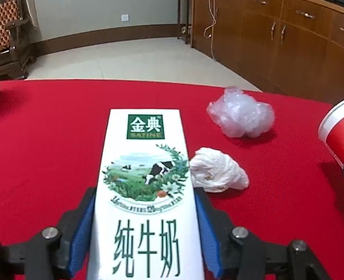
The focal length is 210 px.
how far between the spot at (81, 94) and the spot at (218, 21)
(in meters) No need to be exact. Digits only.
1.71
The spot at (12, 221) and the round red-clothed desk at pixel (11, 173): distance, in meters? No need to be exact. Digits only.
0.07
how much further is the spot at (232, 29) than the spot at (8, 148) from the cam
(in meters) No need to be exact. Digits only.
1.27
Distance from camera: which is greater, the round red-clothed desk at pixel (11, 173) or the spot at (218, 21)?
spot at (218, 21)
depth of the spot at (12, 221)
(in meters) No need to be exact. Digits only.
0.16
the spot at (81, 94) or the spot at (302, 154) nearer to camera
spot at (302, 154)
